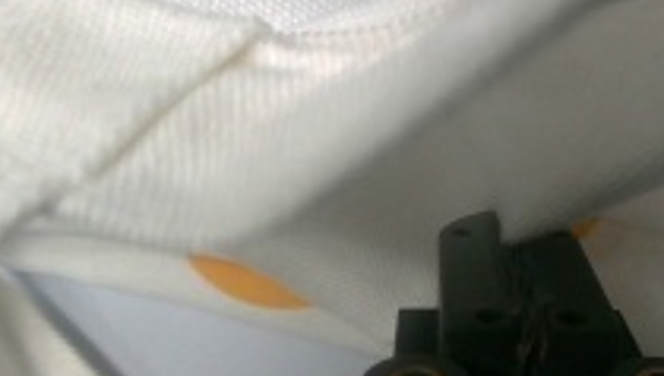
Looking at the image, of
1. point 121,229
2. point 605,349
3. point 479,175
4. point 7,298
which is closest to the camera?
point 605,349

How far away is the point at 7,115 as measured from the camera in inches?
5.62

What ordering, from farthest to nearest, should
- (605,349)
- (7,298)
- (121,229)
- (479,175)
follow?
1. (7,298)
2. (121,229)
3. (479,175)
4. (605,349)

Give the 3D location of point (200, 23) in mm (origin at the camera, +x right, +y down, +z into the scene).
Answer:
(-25, -32, 142)

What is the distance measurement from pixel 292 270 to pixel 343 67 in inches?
1.53

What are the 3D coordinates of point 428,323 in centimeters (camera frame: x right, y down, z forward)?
(1.3, 1.8, 8.9)

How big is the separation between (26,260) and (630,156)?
134 mm

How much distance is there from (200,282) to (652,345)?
0.091 metres

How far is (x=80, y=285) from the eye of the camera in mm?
166

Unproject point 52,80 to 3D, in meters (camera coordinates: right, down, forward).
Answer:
(-0.053, -0.020, 0.143)

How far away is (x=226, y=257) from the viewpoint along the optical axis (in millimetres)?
139

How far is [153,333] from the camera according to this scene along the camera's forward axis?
156 millimetres

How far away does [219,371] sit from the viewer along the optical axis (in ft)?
0.485

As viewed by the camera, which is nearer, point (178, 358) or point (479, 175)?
point (479, 175)

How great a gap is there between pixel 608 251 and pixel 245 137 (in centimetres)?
7.1

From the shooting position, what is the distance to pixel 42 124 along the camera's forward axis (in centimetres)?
14.1

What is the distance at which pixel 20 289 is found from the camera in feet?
0.558

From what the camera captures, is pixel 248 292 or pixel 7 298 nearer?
pixel 248 292

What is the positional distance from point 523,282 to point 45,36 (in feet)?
0.352

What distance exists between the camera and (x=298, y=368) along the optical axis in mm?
141

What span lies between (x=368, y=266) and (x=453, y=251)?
0.034 meters

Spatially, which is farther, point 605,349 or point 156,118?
point 156,118

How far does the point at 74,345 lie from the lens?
0.526 feet
